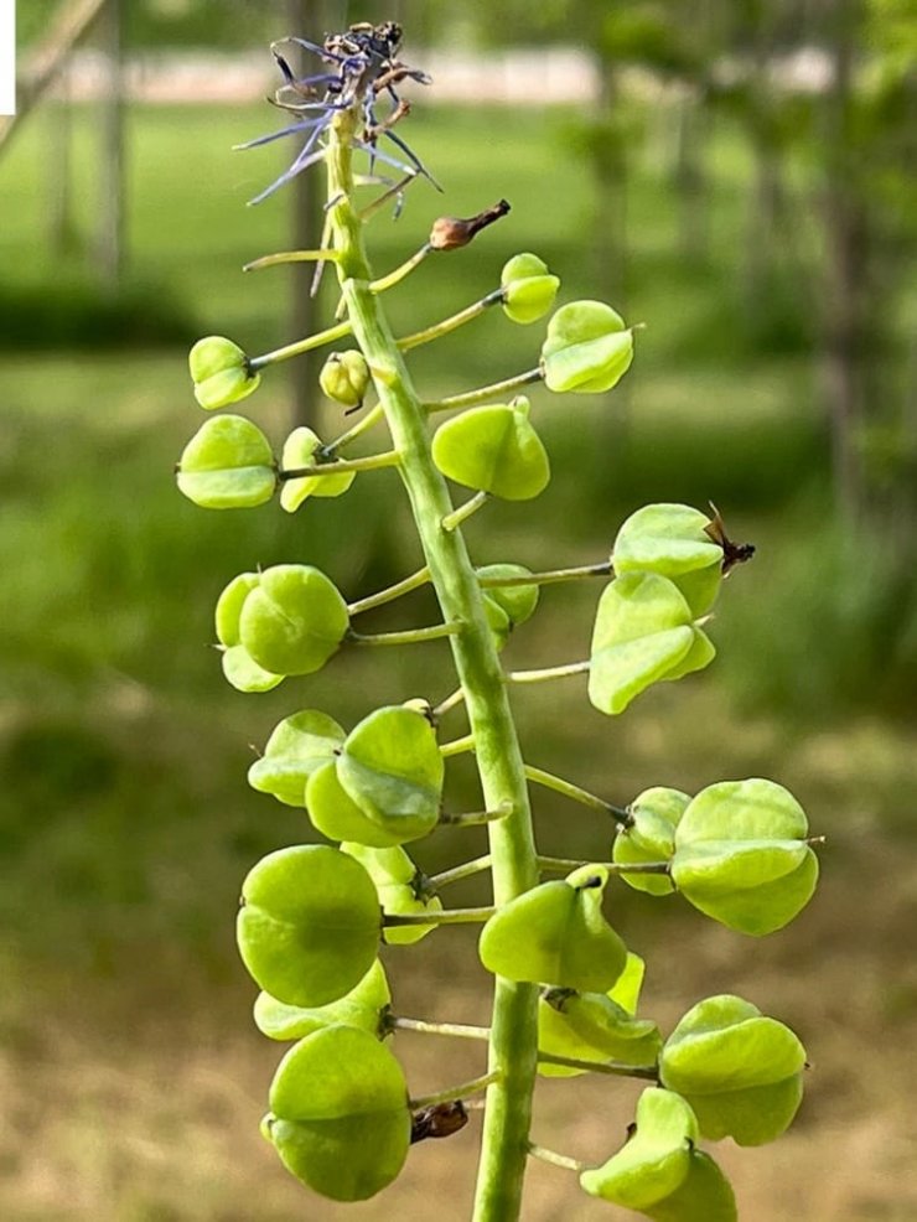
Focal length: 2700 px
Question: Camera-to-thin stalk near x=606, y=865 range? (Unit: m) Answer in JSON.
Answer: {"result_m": 0.184}

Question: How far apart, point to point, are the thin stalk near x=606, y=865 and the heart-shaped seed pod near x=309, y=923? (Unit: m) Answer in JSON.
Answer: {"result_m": 0.021}

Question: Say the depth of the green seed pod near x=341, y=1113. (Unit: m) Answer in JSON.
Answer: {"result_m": 0.183}

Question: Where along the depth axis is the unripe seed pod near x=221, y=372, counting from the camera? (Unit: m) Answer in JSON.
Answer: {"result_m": 0.196}

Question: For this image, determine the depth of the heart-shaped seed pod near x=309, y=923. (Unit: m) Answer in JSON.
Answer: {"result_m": 0.182}

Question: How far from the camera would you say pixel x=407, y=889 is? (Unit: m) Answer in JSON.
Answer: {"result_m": 0.201}

